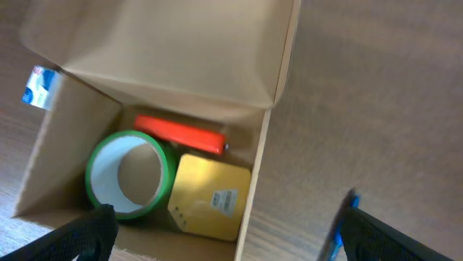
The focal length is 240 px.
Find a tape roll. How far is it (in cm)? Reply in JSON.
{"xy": [105, 192], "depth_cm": 25.6}
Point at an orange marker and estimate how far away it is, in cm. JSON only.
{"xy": [205, 140], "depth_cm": 26.0}
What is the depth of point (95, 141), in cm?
27.1
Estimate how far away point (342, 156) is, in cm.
27.2
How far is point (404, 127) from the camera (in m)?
0.271
